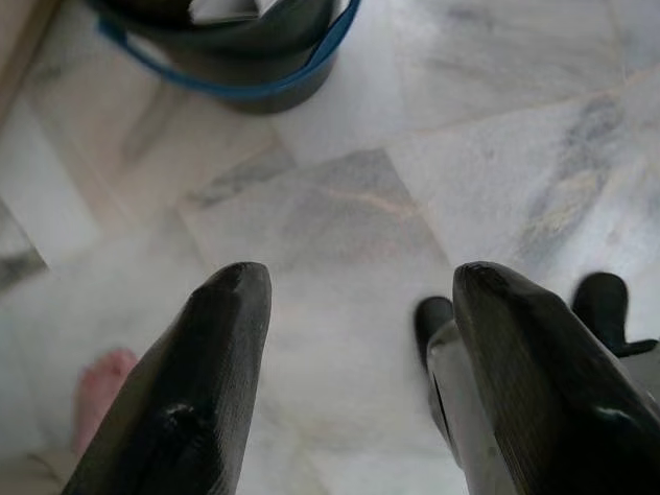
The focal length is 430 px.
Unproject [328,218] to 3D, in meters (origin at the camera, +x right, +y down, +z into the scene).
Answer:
(-0.002, -0.045, 0.661)

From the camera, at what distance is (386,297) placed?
64.8 centimetres

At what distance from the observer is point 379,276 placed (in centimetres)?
65.0

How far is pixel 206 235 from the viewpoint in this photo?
68.3cm

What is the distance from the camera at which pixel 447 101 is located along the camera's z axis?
2.146 ft

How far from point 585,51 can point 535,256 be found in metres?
0.328

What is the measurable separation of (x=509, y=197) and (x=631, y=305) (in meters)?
0.237

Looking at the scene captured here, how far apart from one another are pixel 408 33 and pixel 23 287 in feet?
2.505

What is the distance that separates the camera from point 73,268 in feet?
2.318

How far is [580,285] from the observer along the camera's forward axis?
625 mm

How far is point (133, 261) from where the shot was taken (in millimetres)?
696

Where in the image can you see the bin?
(234,48)

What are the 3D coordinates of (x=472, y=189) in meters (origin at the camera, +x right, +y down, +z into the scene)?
(0.217, -0.089, 0.643)

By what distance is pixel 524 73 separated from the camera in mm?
649

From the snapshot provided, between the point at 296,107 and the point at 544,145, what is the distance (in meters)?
0.388
